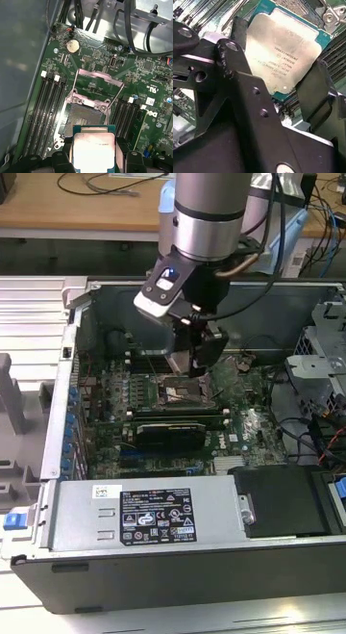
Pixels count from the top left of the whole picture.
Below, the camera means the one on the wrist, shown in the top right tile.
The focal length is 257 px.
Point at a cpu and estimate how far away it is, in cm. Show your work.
Location: (283, 56)
Endpoints: (247, 27), (308, 70)
Apparent size = √((308 - 247)² + (70 - 27)²) = 75 px
Actual size ≈ 4.3 cm
Distance from the camera = focal length × actual size / apparent size = 257 × 4.3 / 75 = 14.7 cm
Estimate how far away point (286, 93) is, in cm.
15.6
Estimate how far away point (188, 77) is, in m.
0.103
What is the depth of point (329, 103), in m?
0.121
